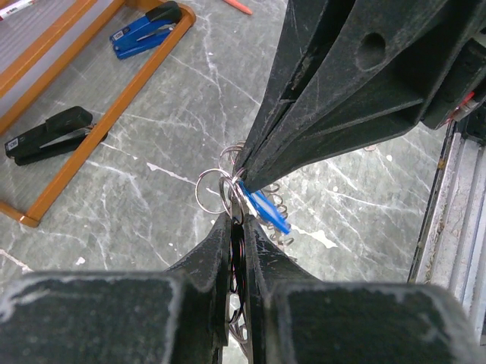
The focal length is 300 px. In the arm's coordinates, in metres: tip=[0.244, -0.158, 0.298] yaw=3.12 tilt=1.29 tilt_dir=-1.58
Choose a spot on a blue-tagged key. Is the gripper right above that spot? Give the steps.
Blue-tagged key: at (267, 211)
Where the gripper would land: (244, 221)
Error right in the image ≈ 0.012 m
Error up in the image ≈ 0.006 m
Image right, in the arm's axes = (cos(yaw), sin(yaw)) = (cos(3.12), sin(3.12)) = (-1.000, 0.022)
Image up, in the arm's axes = (-sin(yaw), cos(yaw)) = (-0.022, -1.000)
Move = error right × image right + error up × image up = 0.012 × (-1.000, 0.022) + 0.006 × (-0.022, -1.000) = (-0.012, -0.006) m
Target = tip + move = (0.244, -0.158) + (-0.012, -0.006) = (0.232, -0.164) m
Length of the move = √((-0.012)² + (-0.006)²) = 0.013 m
Lined up (within 0.02 m)? 0.013 < 0.02, so yes
